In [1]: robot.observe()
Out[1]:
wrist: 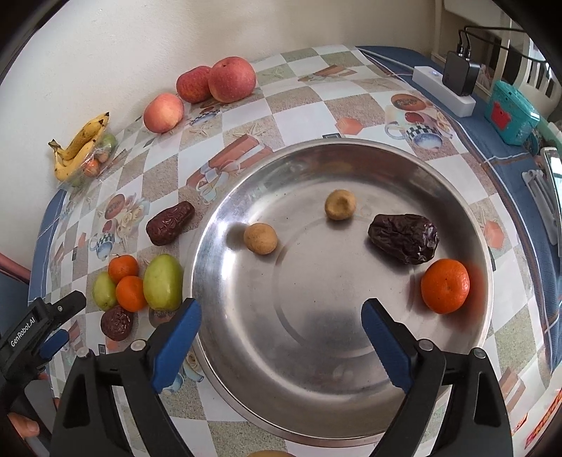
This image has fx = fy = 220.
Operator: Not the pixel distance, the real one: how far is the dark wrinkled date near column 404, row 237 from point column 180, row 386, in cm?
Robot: approximately 22.4 centimetres
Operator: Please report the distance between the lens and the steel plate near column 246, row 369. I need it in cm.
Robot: approximately 13.6 centimetres
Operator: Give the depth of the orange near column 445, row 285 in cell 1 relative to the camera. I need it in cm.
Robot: approximately 11.1 centimetres
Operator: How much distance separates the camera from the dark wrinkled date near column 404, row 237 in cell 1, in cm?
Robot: approximately 13.5 centimetres
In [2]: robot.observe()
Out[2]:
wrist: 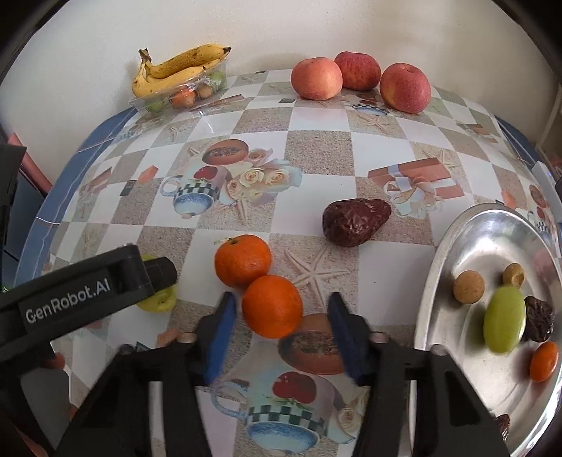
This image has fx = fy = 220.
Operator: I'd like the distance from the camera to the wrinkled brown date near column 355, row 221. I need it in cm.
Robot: approximately 12.8 centimetres
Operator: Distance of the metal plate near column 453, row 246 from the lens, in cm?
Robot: approximately 10.9 centimetres
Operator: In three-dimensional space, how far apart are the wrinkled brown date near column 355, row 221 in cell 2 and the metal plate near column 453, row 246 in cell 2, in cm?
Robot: approximately 7.3 centimetres
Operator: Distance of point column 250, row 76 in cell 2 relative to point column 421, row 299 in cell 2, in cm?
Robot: approximately 45.2 centimetres
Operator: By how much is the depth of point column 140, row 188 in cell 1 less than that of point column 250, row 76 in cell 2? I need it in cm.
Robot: 8.3 centimetres
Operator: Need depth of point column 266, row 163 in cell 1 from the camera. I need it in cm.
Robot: approximately 17.5 centimetres
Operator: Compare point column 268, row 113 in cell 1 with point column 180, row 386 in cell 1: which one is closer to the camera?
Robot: point column 180, row 386 in cell 1
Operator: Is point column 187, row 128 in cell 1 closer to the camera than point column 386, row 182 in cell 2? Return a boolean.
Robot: false
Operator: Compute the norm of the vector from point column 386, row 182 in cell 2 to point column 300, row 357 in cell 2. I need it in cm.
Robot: approximately 15.7 centimetres
